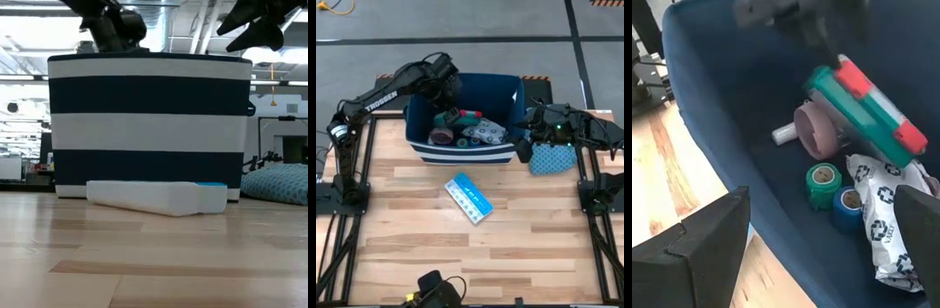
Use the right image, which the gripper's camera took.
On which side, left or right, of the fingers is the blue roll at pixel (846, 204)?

right

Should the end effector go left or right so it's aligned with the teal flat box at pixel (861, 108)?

right

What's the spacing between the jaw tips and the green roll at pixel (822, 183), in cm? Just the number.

29.3

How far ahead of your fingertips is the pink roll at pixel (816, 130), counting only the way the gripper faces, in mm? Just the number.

295

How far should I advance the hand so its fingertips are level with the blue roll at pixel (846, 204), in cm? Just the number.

23.1

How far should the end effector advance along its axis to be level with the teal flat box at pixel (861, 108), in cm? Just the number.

21.0

